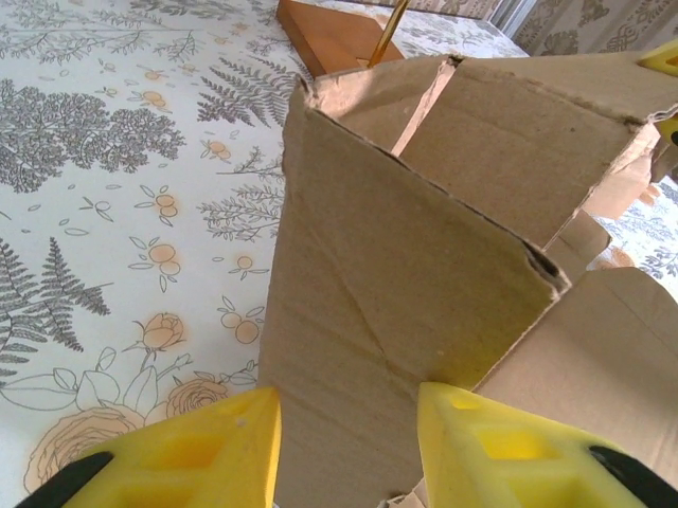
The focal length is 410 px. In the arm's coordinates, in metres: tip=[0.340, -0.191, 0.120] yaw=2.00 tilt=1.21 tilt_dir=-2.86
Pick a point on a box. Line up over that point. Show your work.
Box: at (406, 285)
Going straight down, the gripper lands at: (304, 451)
Gap right in the image ≈ 0.000 m
Gap up in the image ≈ 0.013 m
Image right, in the arm's axes = (cos(yaw), sin(yaw)) = (cos(2.00), sin(2.00)) = (-0.416, 0.909)
Image up, in the arm's axes = (-sin(yaw), cos(yaw)) = (-0.909, -0.416)
Move = gap right × image right + gap up × image up = 0.000 × (-0.416, 0.909) + 0.013 × (-0.909, -0.416) = (-0.012, -0.005) m
New position = tip + move = (0.340, -0.191) + (-0.012, -0.005) = (0.328, -0.196) m
Length of the move = √((-0.012)² + (-0.005)²) = 0.013 m
Lined up before moving (within 0.02 m)? 0.013 < 0.02, so yes
